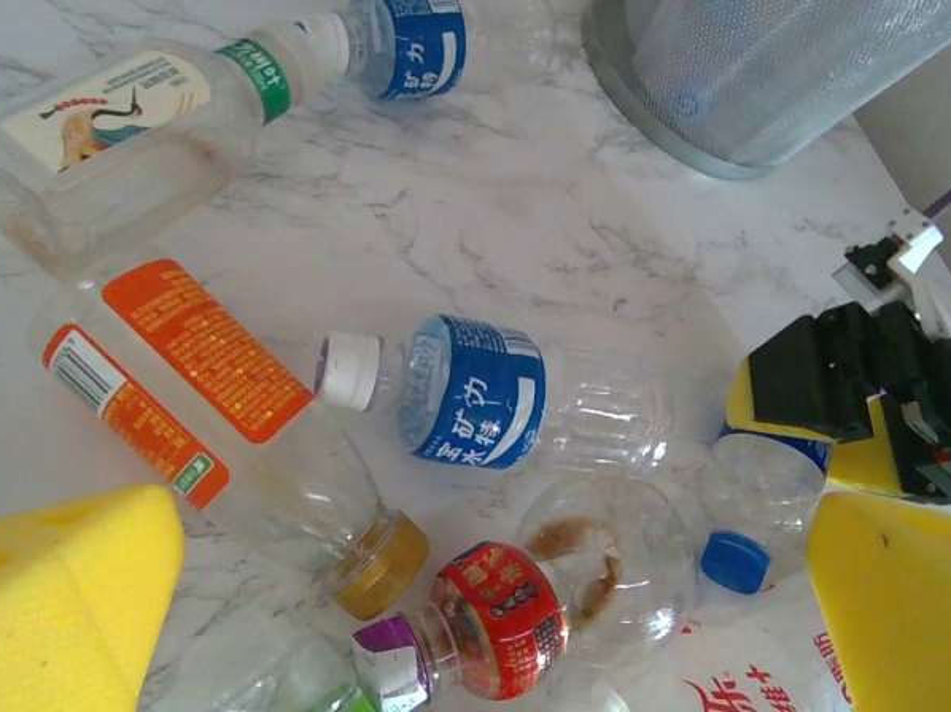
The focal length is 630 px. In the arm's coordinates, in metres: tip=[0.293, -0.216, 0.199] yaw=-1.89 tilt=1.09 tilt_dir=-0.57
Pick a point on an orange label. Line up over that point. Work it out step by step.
Orange label: pixel (156, 297)
Where the gripper would land: (293, 614)
Error right in the image ~ -0.072 m
Error up in the image ~ 0.091 m
Image right, in the arm's axes = (cos(yaw), sin(yaw)) = (cos(-1.89), sin(-1.89)) = (-0.314, -0.949)
Image up, in the arm's axes = (-sin(yaw), cos(yaw)) = (0.949, -0.314)
Move = error right * image right + error up * image up = -0.072 * (-0.314, -0.949) + 0.091 * (0.949, -0.314) = (0.109, 0.040) m
Target = tip + move = (0.293, -0.216) + (0.109, 0.040) = (0.402, -0.176) m
Length of the move = sqrt(0.109**2 + 0.040**2) = 0.116 m
Already lined up (within 0.02 m)? 0.116 >= 0.02, so no
